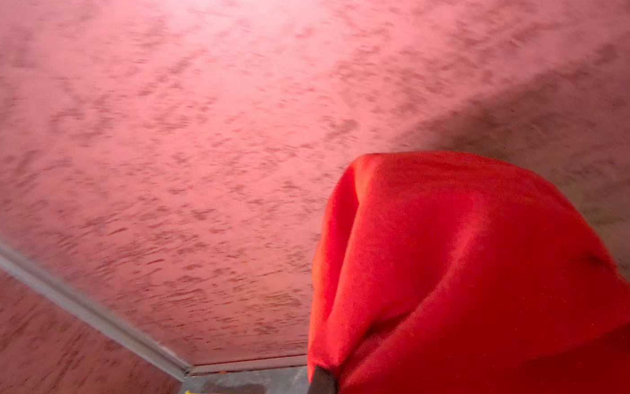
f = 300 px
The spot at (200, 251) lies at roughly 571 mm from the camera.
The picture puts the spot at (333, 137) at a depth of 367 mm.
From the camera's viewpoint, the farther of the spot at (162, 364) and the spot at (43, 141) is the spot at (162, 364).
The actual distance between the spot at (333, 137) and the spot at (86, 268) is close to 681 mm.
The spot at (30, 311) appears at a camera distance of 752 mm.
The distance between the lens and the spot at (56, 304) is 794 mm.
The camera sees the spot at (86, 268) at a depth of 721 mm.
